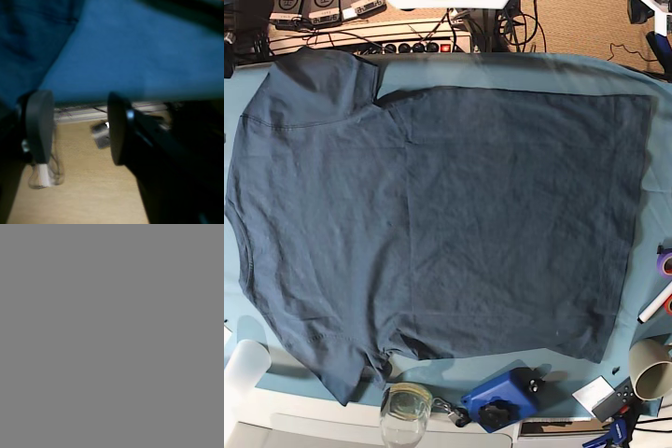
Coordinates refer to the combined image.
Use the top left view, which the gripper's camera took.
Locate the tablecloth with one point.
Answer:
[144,56]

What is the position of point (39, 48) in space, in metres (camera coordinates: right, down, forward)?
(-0.090, -0.079, 0.201)

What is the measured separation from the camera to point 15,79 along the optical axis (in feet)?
0.65

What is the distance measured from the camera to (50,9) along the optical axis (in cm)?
19.9

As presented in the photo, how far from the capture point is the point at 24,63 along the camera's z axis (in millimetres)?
200

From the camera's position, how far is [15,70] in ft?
0.65

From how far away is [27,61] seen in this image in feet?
0.66

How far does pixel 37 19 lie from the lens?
0.642 feet

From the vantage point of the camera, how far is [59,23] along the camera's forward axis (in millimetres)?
202

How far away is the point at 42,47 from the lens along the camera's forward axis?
0.20 meters
